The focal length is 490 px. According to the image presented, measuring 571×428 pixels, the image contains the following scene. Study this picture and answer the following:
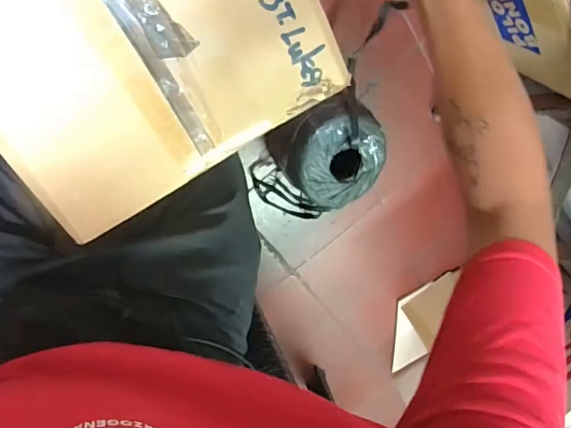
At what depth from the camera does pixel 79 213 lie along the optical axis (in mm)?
395

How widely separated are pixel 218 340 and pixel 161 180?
0.191m

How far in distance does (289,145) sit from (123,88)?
0.324 m

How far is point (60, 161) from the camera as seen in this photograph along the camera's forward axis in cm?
36.5

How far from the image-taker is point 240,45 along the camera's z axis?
374mm

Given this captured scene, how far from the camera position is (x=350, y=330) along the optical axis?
1079 millimetres

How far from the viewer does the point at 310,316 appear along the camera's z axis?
996 millimetres

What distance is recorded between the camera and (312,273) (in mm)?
915

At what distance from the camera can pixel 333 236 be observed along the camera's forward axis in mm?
881

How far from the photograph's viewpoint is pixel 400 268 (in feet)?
3.357

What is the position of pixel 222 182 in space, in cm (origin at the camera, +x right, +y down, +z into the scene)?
(-7.2, -3.6, 55.2)

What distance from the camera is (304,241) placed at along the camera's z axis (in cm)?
85.7

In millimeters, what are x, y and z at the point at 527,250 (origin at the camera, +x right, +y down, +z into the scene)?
(155, 23, 275)

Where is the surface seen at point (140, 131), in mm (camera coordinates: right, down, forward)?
(-117, -68, 378)
